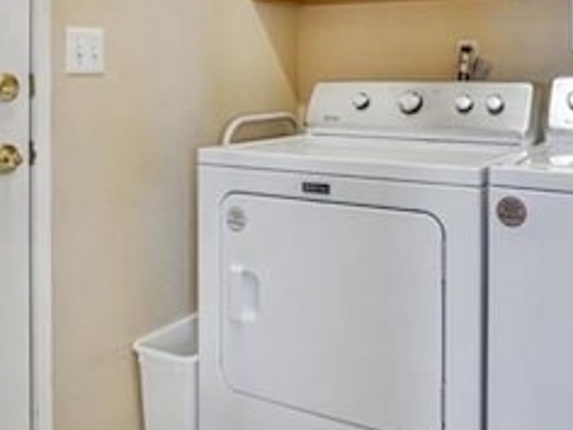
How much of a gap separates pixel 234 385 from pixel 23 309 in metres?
0.54

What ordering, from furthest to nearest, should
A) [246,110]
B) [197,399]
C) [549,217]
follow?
[246,110] > [197,399] > [549,217]

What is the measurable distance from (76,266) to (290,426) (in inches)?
26.2

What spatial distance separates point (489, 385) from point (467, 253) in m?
0.27

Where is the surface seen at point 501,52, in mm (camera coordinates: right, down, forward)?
(693, -524, 2069)

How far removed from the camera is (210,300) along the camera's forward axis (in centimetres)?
182

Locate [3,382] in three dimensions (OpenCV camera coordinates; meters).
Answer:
(-0.64, 0.37, 1.67)

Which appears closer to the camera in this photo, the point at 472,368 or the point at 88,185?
the point at 472,368

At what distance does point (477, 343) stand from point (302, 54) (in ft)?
4.68

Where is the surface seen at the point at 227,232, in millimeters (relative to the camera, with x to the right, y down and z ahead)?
(-144, 35, 1764)

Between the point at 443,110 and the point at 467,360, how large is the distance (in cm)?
81

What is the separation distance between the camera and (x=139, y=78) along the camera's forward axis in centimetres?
187

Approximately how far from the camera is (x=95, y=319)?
186 centimetres

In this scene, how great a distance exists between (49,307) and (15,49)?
617mm

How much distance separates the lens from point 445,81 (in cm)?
212

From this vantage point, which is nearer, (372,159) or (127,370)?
(372,159)

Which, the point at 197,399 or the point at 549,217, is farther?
the point at 197,399

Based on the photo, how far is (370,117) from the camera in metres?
2.10

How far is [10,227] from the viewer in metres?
1.64

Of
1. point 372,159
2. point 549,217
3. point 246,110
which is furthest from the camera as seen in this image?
point 246,110

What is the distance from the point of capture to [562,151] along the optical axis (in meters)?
1.71

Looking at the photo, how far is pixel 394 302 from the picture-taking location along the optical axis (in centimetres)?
150

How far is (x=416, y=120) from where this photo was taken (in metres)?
2.00
